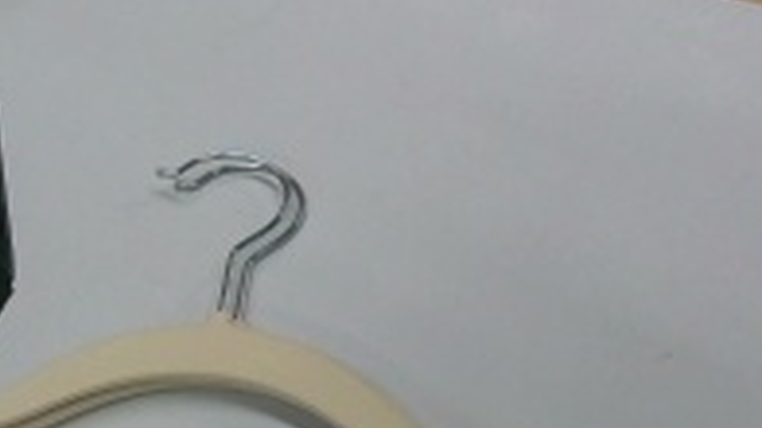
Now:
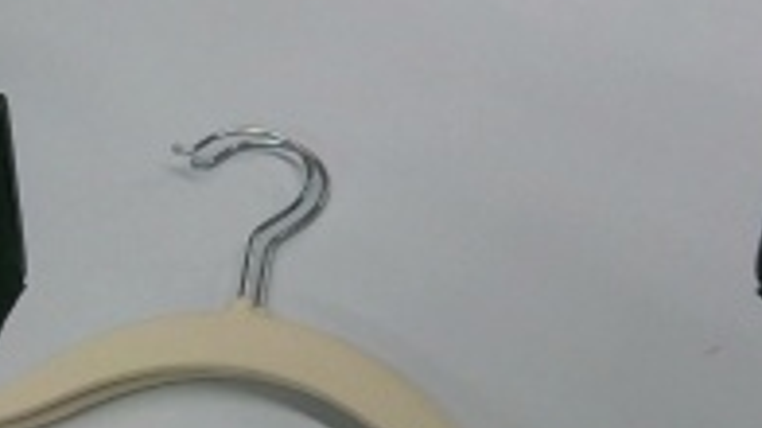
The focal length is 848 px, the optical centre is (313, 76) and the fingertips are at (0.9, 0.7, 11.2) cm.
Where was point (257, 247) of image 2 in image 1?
[237, 264]
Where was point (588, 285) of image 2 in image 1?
[554, 299]
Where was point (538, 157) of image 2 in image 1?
[507, 179]
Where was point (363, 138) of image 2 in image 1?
[340, 162]
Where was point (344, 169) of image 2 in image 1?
[320, 191]
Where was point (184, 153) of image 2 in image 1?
[168, 177]
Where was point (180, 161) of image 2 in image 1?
[164, 184]
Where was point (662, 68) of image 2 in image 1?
[625, 95]
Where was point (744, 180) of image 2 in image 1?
[706, 203]
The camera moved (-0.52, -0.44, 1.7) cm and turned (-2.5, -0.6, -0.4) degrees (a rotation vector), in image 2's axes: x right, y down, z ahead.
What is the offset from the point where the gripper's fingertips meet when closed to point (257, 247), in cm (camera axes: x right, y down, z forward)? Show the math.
Match in image 1: (237, 264)
Lens distortion: small
Without the rotation = (237, 264) rotated by (2.5, 0.6, 0.4) degrees = (245, 225)
Disparity in y = 225 − 247 = -22 px
Pixels from centre = 225 − 76 = 149 px
Depth = (focal length × move down − pixels from centre × move ahead) ÷ disparity = (848 × (-0.44) − 149 × 1.7) ÷ (-22) = (-373.12 − 253.3) ÷ (-22) = -626.42 ÷ (-22) = 28.5 cm
Right of the camera = (x − centre x) × depth ÷ focal length = (257 − 313) × 28.5 ÷ 848 = -1.9 cm
Down from the camera = (y − centre y) × depth ÷ focal length = (247 − 76) × 28.5 ÷ 848 = 5.7 cm
Offset = (right, down, depth) − fingertips = (-1.9, 5.7, 28.5) − (0.9, 0.7, 11.2) = (-2.8, 5.0, 17.3) cm
Between the fingers? no
